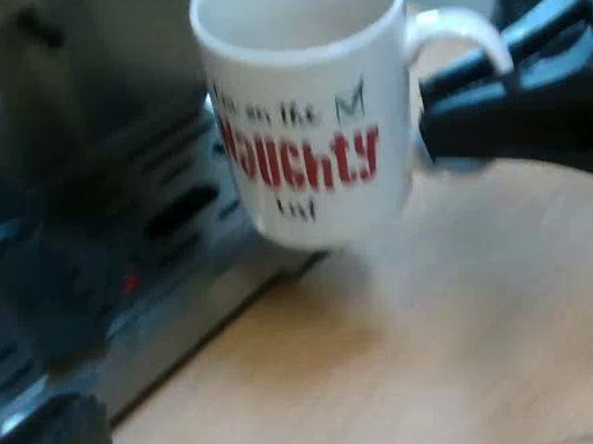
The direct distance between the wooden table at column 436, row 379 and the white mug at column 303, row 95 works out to 22.7 cm.
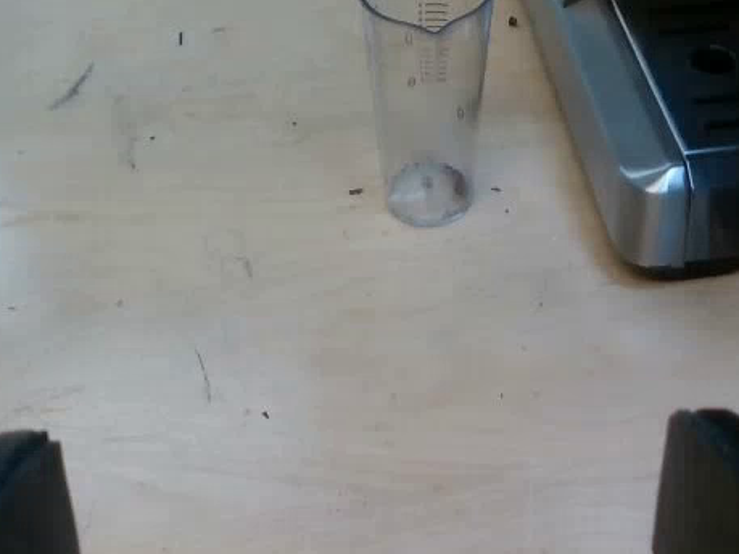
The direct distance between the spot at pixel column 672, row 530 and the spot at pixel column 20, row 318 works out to 35.7 cm.
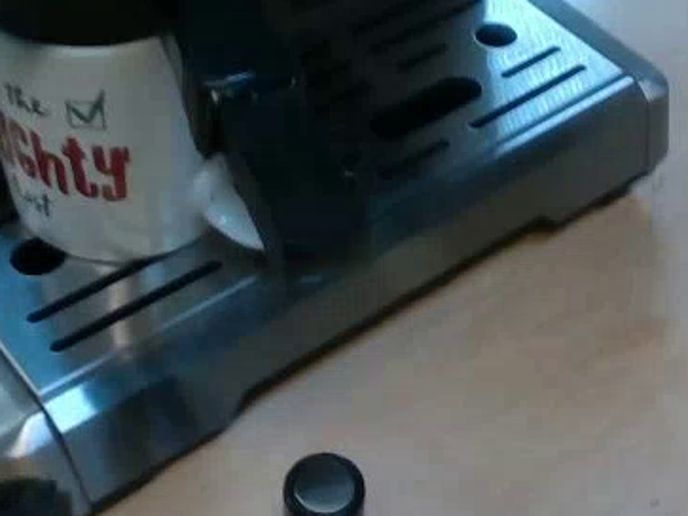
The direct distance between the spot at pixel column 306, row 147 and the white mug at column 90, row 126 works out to 12.7 cm.
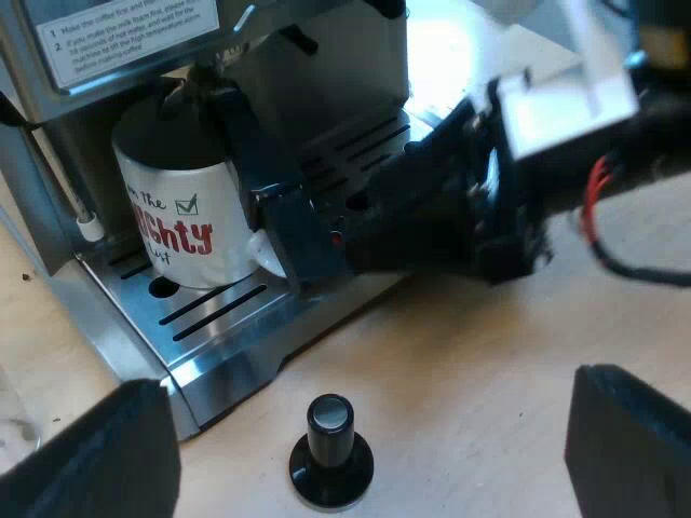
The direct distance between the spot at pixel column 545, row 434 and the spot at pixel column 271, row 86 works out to 28.9 cm.
